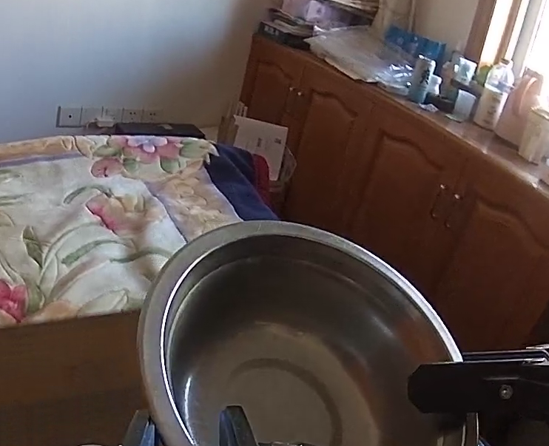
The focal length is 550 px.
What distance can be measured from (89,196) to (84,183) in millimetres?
60

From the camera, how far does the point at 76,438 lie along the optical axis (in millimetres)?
296

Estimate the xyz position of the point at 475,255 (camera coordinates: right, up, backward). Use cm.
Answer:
(52.2, -7.2, -136.3)

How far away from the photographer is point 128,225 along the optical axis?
1.046 meters

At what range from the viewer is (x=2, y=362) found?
32.8cm

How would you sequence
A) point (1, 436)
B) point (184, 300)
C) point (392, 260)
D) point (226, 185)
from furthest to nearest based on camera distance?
point (392, 260), point (226, 185), point (1, 436), point (184, 300)

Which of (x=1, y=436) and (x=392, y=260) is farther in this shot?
(x=392, y=260)

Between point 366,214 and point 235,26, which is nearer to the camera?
point 366,214

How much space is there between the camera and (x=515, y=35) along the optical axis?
1720 mm

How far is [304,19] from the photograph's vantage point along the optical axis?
1.958 metres

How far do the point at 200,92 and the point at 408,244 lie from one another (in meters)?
1.100

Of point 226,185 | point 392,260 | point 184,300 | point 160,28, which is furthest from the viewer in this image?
point 160,28

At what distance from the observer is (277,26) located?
2.072 meters

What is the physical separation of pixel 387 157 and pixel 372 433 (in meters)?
1.480

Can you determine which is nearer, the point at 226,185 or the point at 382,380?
the point at 382,380

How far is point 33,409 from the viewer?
30.3cm

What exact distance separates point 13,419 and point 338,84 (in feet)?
5.398

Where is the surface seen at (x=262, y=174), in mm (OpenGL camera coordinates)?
(-30, 123, -1418)

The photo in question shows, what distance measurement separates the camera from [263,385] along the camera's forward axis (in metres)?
0.203

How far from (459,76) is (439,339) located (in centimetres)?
167.2

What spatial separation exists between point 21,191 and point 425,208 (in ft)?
3.415

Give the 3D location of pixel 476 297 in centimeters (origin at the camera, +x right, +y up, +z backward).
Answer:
(52.7, -17.9, -135.9)

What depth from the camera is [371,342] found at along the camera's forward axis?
223 mm
